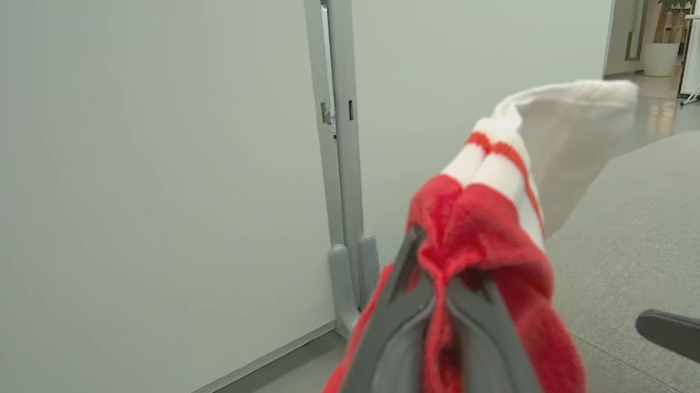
**Question:** Could you estimate how far the point at x=315, y=201 is from the camera?
**Answer:** 79.1 cm

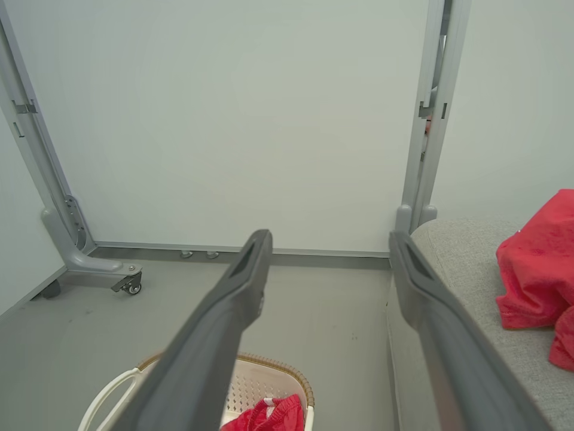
**Question:** Could you estimate how far the point at x=235, y=75 is from the camera?
**Answer:** 68.4 cm

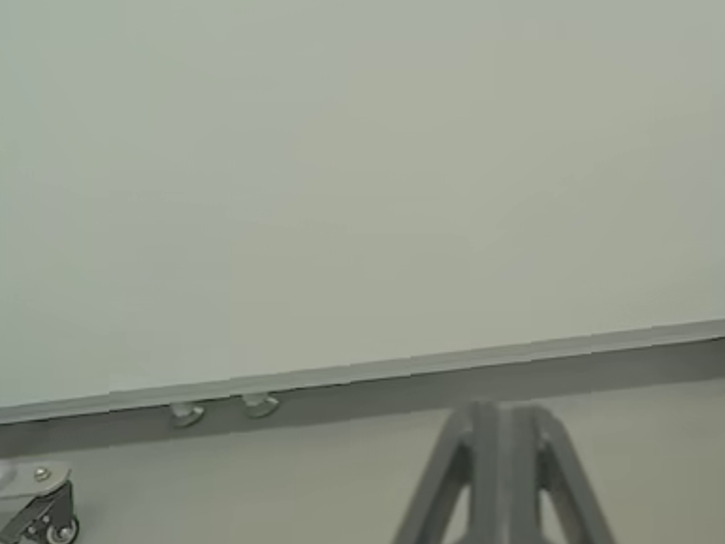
**Question:** Could you estimate how far the point at x=701, y=439 is from the camera?
**Answer:** 78.8 cm

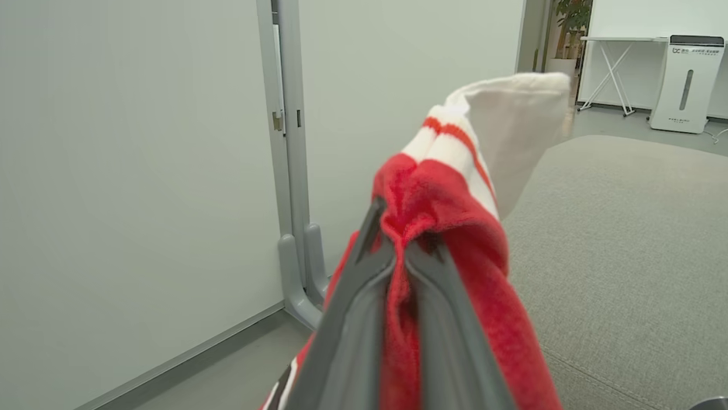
**Question:** Could you estimate how far the point at x=217, y=213 is from the camera?
**Answer:** 70.9 cm

